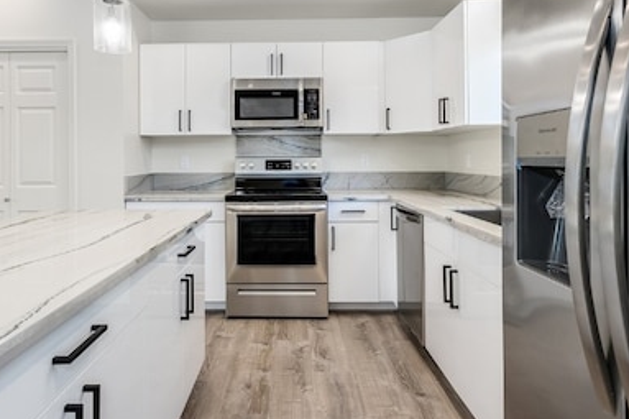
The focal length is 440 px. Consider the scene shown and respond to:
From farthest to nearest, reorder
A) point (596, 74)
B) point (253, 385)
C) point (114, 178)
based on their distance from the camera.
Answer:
point (114, 178) > point (253, 385) > point (596, 74)

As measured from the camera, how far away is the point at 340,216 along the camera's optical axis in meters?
3.31

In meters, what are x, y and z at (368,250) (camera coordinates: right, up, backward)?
(0.38, -0.28, -3.35)

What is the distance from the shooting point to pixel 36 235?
143 cm

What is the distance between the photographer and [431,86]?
3.22 m

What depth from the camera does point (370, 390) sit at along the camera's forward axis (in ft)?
7.74

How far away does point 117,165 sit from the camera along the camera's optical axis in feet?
10.2

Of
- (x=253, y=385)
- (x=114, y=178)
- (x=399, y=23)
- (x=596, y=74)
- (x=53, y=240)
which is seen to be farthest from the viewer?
(x=399, y=23)

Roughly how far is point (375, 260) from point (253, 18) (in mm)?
2288

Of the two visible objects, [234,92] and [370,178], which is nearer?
[234,92]

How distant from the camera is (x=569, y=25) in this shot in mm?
911

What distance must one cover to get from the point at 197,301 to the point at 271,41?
247 centimetres

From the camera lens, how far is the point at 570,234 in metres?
0.82

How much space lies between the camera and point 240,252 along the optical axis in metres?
3.17

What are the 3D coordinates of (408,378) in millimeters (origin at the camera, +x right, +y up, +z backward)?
(478, -875, -2489)

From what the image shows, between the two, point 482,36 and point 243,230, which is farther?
point 243,230

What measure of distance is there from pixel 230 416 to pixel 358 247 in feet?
5.21

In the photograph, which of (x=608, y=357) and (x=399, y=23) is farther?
(x=399, y=23)

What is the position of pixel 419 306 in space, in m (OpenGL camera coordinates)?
(0.60, -0.55, -2.74)

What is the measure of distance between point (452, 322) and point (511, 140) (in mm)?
1241

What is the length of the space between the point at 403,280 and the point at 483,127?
115 cm

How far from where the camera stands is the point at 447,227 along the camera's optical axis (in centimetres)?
222

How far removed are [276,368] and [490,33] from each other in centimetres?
227
